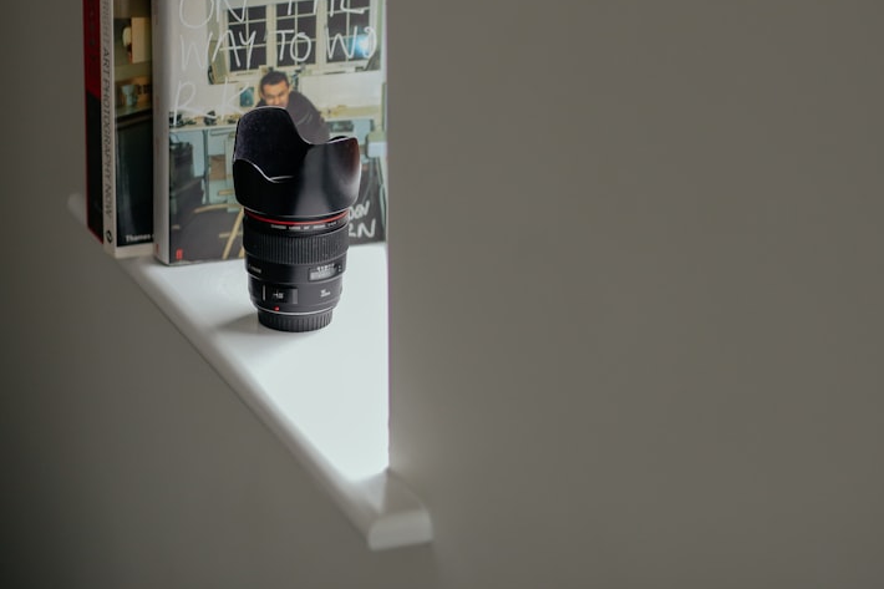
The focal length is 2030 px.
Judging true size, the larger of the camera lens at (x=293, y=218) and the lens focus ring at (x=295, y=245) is the camera lens.
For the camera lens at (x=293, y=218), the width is 0.08 metres.
